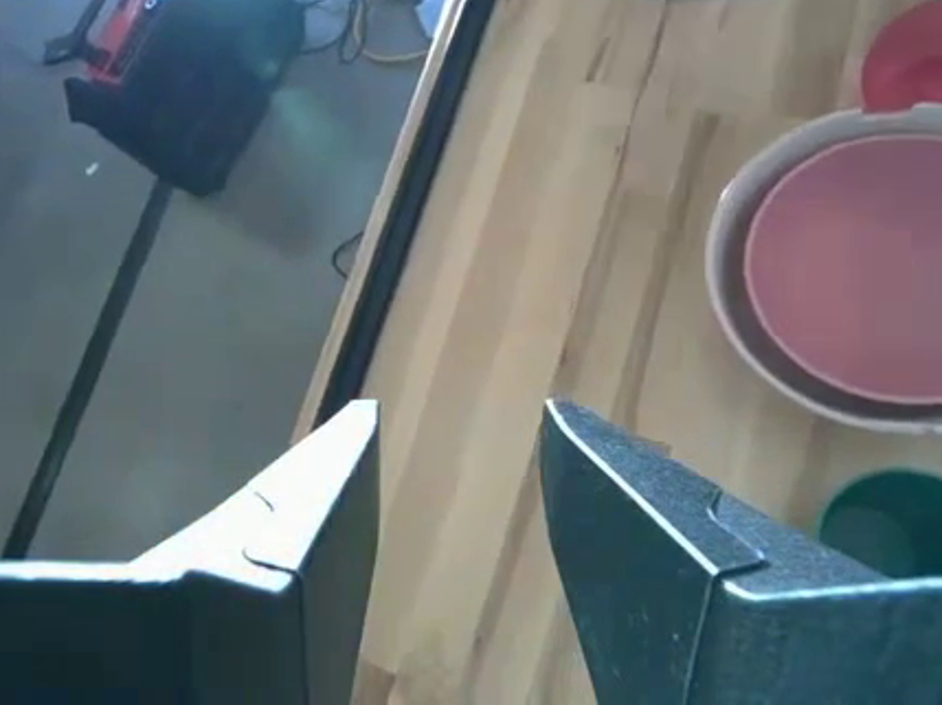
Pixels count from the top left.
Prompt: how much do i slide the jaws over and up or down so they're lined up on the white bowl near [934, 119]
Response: Right: 282 mm; up: 26 mm

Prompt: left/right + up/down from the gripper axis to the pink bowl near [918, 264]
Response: Right: 280 mm; down: 50 mm

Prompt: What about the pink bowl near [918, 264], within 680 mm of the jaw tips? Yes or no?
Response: Yes

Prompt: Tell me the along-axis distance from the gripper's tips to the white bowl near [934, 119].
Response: About 298 mm

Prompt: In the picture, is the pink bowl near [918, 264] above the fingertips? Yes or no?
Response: Yes

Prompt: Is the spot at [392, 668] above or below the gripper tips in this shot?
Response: Below

